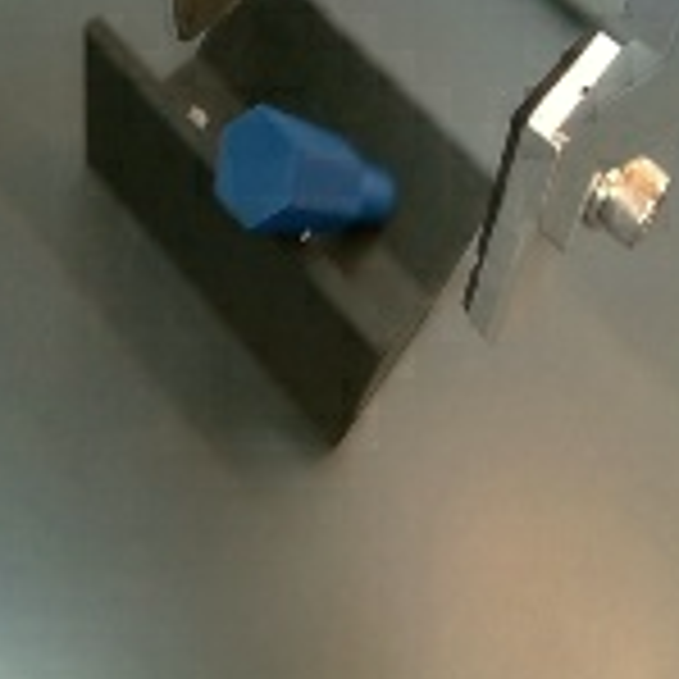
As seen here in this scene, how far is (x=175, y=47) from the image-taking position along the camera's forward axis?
28.6cm

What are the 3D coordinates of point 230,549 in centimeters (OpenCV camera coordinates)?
(-3.3, 4.6, 21.3)

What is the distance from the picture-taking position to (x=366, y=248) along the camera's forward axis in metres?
0.26

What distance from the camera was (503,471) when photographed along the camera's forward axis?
0.25 metres

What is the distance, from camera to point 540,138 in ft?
0.34

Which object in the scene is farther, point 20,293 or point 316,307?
point 20,293

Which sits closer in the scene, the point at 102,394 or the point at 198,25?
the point at 198,25

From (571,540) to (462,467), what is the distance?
0.133 feet

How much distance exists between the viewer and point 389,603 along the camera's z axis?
0.725 feet

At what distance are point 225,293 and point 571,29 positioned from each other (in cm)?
23.3

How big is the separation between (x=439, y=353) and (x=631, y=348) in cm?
8.3

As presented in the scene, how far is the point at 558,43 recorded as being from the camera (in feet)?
1.18

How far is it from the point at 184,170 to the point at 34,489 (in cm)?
8.3

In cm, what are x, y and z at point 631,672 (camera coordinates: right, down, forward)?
(9.1, 7.8, 23.5)

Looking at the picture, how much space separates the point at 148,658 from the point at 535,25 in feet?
0.95

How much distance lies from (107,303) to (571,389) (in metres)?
0.17

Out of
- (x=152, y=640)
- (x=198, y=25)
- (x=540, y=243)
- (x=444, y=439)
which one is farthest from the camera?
(x=444, y=439)

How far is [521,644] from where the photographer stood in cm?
22.8

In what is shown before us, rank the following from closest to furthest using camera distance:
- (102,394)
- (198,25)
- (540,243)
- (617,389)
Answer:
(540,243) < (198,25) < (102,394) < (617,389)

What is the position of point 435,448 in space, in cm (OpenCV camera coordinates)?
(3.2, 2.7, 24.7)

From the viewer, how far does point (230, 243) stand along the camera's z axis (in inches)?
8.58

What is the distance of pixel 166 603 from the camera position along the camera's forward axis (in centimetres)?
20.2

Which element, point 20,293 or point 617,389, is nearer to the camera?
point 20,293
